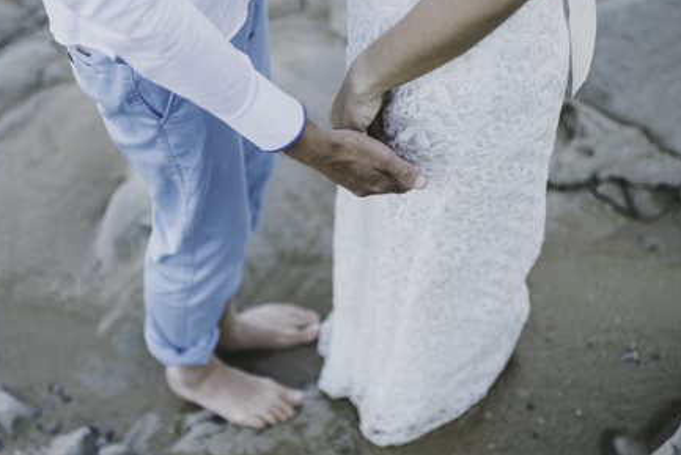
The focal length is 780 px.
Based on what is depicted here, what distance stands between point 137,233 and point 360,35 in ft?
4.47

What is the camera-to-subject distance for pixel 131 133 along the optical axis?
4.69ft

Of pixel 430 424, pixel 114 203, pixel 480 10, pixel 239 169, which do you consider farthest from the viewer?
pixel 114 203

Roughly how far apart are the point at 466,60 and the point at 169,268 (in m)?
0.85

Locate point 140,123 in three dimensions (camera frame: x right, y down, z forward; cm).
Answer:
(-36, -19, 139)

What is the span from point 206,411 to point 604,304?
122 centimetres

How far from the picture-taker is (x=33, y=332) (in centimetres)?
233

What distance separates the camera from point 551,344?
2276 millimetres

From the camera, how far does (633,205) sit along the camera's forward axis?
8.57 ft

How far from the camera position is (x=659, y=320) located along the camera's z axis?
2325mm

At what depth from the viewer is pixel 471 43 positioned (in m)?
1.17

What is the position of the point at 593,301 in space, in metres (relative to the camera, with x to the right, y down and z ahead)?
(0.77, 0.22, 2.38)

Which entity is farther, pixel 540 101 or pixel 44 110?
pixel 44 110

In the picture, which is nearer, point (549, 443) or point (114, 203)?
point (549, 443)

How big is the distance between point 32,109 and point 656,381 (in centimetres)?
231

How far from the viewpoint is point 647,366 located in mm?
2219

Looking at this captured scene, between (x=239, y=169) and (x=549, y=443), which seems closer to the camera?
(x=239, y=169)

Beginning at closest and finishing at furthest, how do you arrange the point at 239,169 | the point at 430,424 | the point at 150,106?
the point at 150,106 < the point at 239,169 < the point at 430,424

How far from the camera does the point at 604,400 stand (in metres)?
2.15

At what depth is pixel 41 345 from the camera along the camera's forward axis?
2310 mm

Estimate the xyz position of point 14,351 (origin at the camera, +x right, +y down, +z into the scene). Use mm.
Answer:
(-959, 366, 2285)

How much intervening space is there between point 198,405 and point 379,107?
1.20m

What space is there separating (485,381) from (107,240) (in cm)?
127
